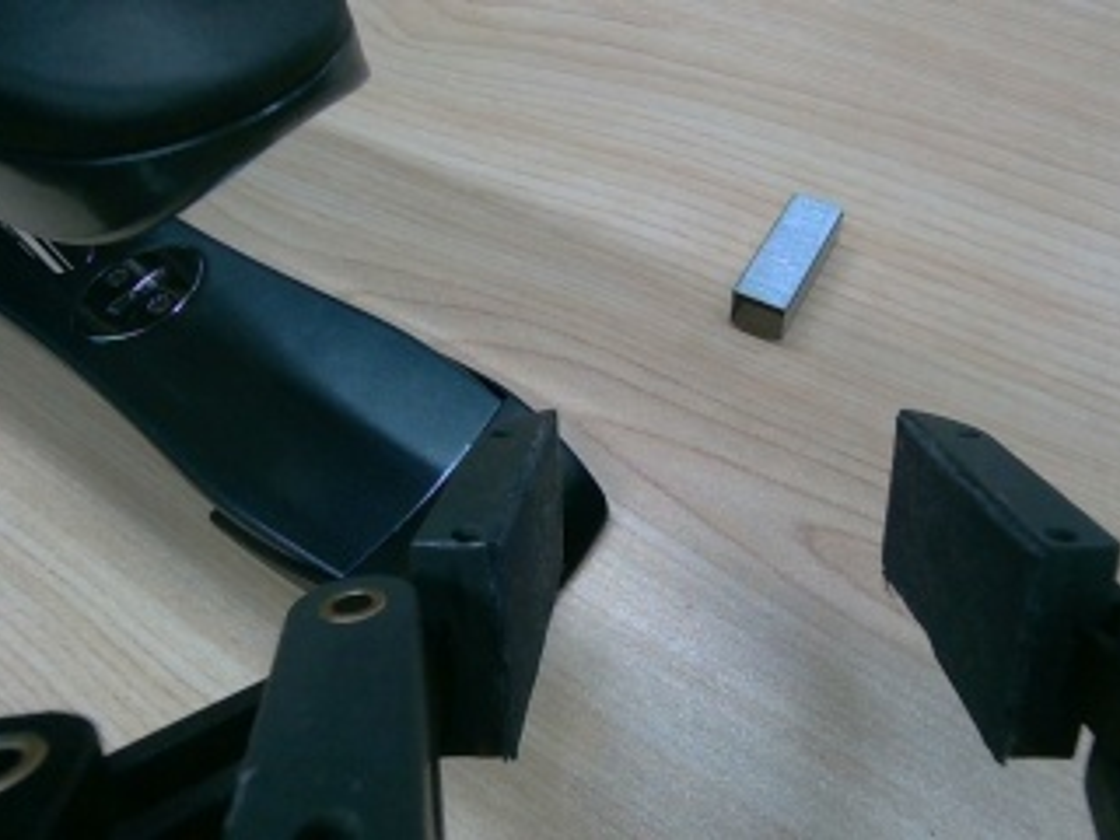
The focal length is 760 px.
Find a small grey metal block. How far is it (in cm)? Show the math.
Location: (771, 288)
Edge pixels: (760, 251), (811, 280)
Span in the image = sqrt((811 - 760)^2 + (280 - 251)^2) = 59 px
Actual span: about 1.3 cm
Depth = focal length * actual span / span in the image = 760 * 1.3 / 59 = 16.7 cm
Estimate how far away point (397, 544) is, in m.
0.129
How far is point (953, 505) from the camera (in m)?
0.084
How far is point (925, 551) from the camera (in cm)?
9.1
